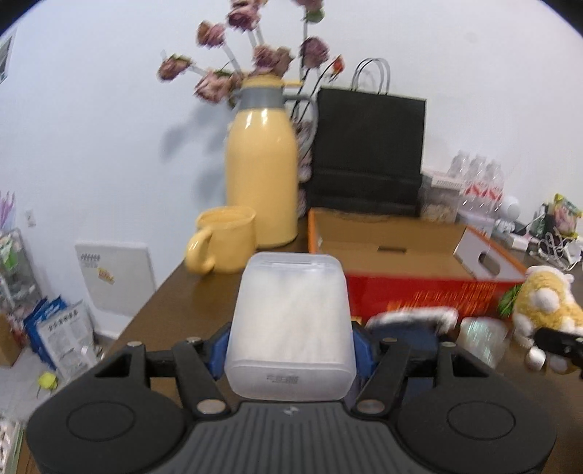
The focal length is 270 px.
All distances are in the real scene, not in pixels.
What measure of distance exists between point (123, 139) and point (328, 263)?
88.5cm

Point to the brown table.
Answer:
[175, 292]

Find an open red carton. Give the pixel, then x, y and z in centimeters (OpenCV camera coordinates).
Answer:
[419,292], at (14.4, 3.3, 28.3)

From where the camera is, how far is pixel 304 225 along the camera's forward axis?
24.46 inches

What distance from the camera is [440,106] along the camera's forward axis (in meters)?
0.572

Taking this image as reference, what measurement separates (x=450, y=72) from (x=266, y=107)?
1.837ft

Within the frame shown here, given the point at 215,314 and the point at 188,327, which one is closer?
the point at 188,327

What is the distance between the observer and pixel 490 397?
0.052 metres

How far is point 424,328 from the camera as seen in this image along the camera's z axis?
0.799ft

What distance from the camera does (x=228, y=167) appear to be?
458mm

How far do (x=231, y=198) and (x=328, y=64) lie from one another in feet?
1.494

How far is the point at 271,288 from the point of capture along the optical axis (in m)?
0.143

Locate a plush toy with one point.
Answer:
[543, 303]

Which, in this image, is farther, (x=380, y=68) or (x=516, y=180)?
(x=516, y=180)

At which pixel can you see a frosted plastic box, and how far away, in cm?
(289, 325), 12.6 cm

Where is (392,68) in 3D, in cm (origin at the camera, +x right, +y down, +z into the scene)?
(26.8, -51.8, 54.4)

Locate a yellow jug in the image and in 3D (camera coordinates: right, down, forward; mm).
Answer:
(260,164), at (-53, -168, 439)

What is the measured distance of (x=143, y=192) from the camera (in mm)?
772

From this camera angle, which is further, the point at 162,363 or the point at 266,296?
the point at 266,296

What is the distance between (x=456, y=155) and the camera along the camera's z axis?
0.627 meters

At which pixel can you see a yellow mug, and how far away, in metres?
(222, 239), 0.392 metres

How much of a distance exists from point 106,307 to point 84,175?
594 millimetres

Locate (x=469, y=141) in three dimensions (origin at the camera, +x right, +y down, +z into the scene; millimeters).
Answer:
(511, -351, 601)
